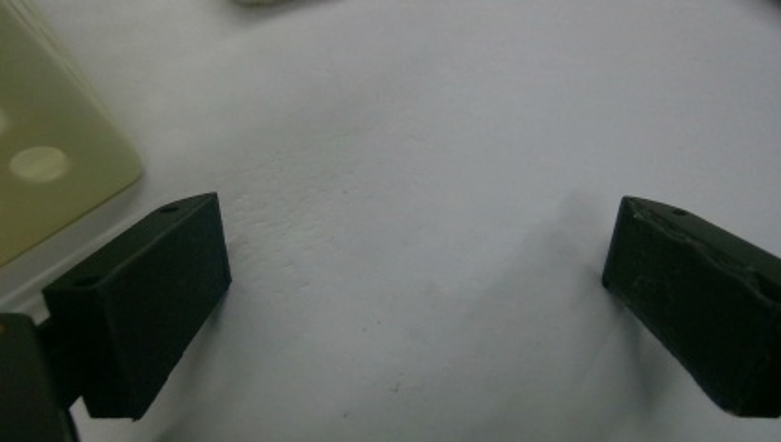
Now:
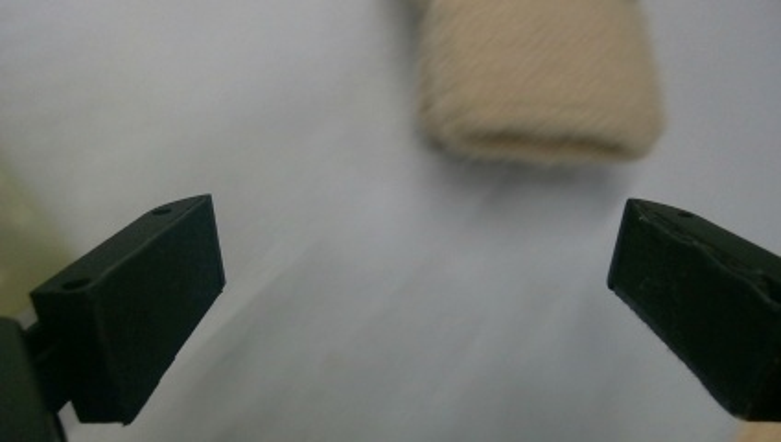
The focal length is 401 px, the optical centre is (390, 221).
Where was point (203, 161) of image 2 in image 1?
[281, 76]
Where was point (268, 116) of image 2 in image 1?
[352, 36]
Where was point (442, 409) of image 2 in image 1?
[563, 368]
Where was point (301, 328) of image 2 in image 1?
[389, 260]
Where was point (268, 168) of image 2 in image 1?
[352, 87]
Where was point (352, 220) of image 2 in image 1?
[449, 146]
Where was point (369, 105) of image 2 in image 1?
[465, 30]
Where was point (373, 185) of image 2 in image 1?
[471, 111]
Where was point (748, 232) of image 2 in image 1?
out of view
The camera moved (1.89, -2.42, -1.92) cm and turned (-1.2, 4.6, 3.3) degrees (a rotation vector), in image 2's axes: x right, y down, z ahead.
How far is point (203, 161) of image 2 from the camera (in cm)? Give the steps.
Match in image 1: (281, 76)
Lens distortion: small
Corrected for the turn = (281, 76) rotated by (1.2, -4.6, -3.3) degrees = (236, 70)
Parallax in y = 70 − 161 = -91 px
Pixels from centre = 70 − 221 = -151 px
Depth = (focal length × move down − pixels from centre × move ahead) / parallax = (401 × (-2.42) − (-151) × (-1.92)) / (-91) = (-970.42 − 289.92) / (-91) = -1260.34 / (-91) = 13.8 cm
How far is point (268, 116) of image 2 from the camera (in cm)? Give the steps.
Match in image 1: (352, 36)
Lens distortion: small
Corrected for the turn = (352, 36) rotated by (1.2, -4.6, -3.3) degrees = (308, 27)
Parallax in y = 27 − 116 = -89 px
Pixels from centre = 27 − 221 = -194 px
Depth = (focal length × move down − pixels from centre × move ahead) / parallax = (401 × (-2.42) − (-194) × (-1.92)) / (-89) = (-970.42 − 372.48) / (-89) = -1342.9 / (-89) = 15.1 cm
